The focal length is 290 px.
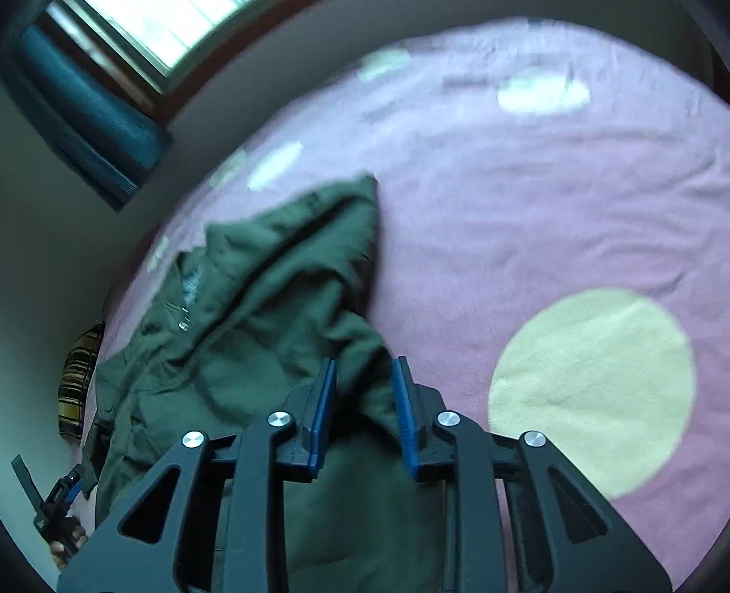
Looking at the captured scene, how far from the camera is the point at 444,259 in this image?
168 millimetres

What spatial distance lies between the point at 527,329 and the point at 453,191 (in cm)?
11.6

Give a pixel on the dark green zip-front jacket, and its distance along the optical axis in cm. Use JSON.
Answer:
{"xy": [254, 319], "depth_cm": 18.7}

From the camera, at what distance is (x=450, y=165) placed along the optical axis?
20.7 cm

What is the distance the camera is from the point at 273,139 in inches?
18.00

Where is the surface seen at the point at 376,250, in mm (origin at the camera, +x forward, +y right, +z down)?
(200, 8, -33)

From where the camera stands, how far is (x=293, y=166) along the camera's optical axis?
1.154 ft

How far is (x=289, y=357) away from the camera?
16.5 cm

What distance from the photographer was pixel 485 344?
0.427ft

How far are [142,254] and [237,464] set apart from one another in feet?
2.839

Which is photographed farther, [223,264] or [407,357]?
[223,264]

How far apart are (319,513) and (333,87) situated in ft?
2.023

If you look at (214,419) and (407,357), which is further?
(214,419)

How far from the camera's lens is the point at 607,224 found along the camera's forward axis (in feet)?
0.384

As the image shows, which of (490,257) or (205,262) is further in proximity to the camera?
(205,262)

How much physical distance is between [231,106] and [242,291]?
660mm

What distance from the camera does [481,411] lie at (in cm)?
11.5

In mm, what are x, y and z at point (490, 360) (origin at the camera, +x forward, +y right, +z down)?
(125, 60, 31)
